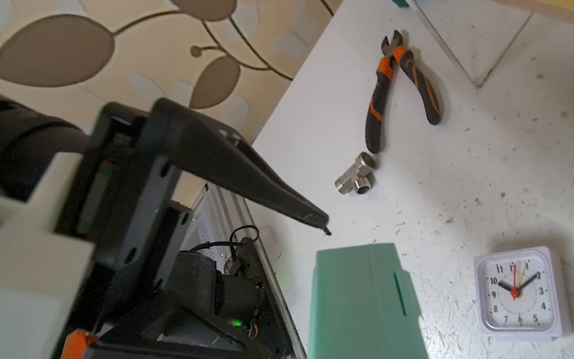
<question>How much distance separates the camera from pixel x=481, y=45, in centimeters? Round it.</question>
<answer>Roughly 33 cm.</answer>
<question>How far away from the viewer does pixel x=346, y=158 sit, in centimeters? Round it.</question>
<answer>Roughly 44 cm.</answer>
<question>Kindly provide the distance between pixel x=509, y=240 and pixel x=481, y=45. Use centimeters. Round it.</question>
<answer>Roughly 20 cm.</answer>
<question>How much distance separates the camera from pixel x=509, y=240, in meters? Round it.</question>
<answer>Roughly 0.26 m.</answer>
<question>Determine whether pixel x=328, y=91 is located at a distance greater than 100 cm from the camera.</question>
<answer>Nope.</answer>
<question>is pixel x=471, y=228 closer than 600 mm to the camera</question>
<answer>Yep.</answer>
